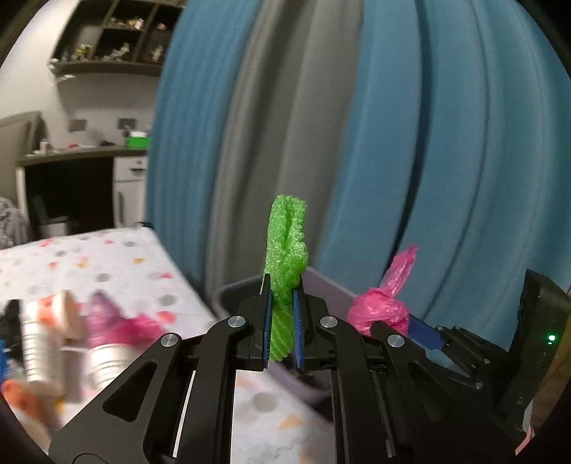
**i need the depth for the spot at (238, 203)**
18.8 inches

**how far away is the spot at (226, 205) from the spot at (372, 282)**
13.5 inches

**Is the spot at (372, 282) nearer to the camera than the spot at (120, 104), or the other way round?**
the spot at (372, 282)

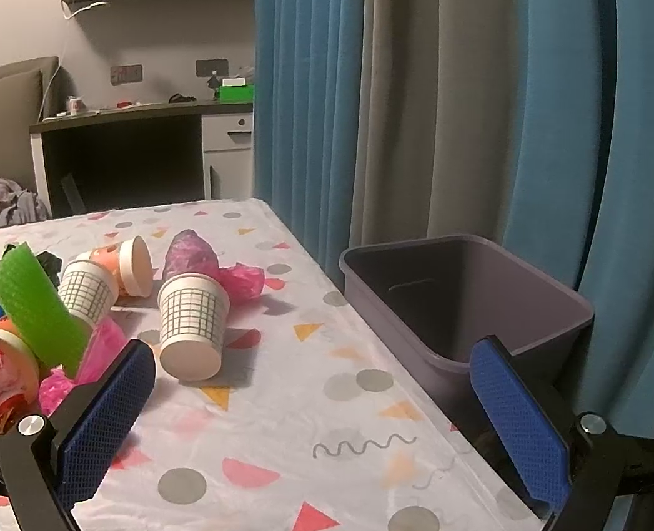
**i need the depth for the spot at (90, 135)**
57.1 inches

**how far away is the spot at (634, 160) from the spot at (158, 396)**
19.2 inches

**Is the spot at (312, 525) nearer to the camera than the spot at (328, 462), or the other way round?**
the spot at (312, 525)

